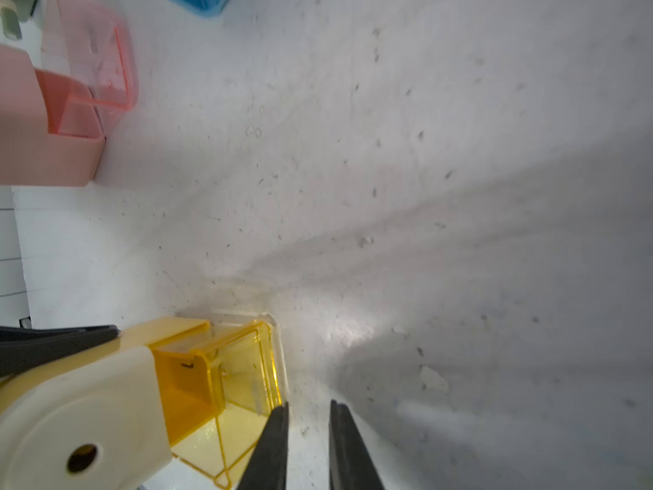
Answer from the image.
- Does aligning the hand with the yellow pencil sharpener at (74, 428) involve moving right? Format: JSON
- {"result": false}
